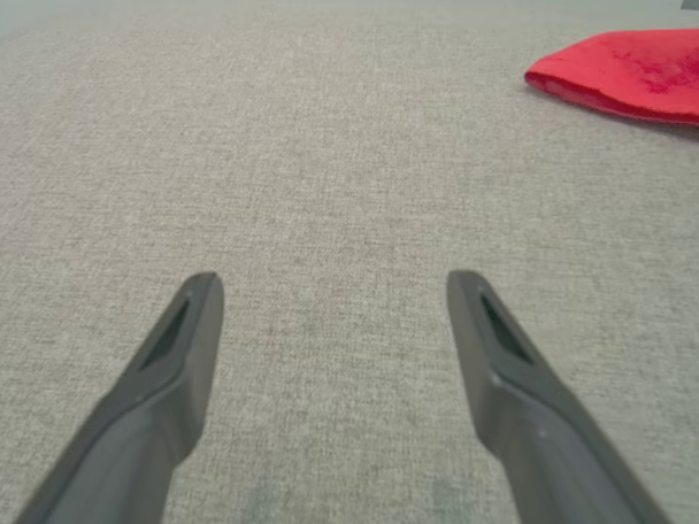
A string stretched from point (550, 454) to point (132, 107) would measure twenty-six centimetres.
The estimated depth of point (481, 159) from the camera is twenty-three centimetres.
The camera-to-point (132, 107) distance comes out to twenty-eight centimetres.
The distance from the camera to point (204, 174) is twenty-three centimetres.
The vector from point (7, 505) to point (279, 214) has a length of twelve centimetres.
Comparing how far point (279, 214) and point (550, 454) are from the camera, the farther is point (279, 214).
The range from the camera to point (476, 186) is twenty-two centimetres.
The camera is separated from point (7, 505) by fifteen centimetres.
